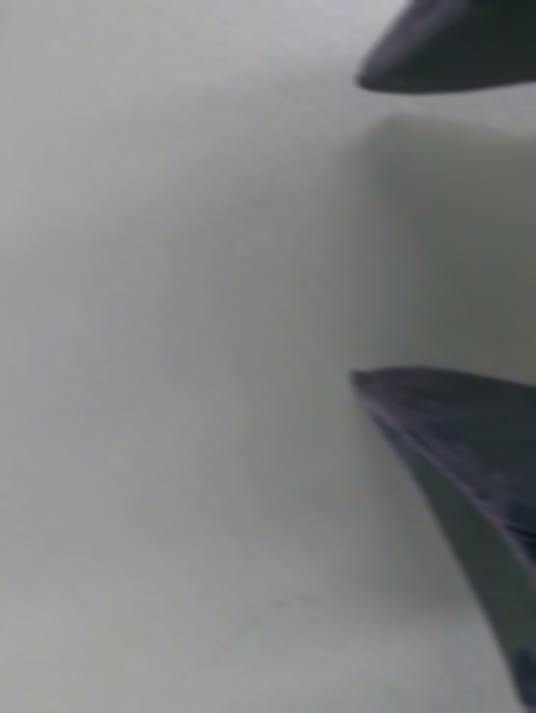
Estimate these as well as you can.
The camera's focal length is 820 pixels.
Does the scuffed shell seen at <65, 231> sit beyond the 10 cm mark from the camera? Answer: yes
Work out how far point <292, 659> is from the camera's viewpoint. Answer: 16.3 cm from the camera.
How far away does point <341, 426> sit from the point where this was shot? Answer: Close to 15.9 cm.
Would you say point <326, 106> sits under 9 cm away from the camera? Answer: no
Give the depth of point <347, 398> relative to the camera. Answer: That's 15.9 cm.
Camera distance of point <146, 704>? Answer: The depth is 16.7 cm.
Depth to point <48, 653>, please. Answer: The depth is 17.0 cm.
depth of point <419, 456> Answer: Its depth is about 11.3 cm.
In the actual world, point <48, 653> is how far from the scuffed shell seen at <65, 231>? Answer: Just about 8.3 cm.
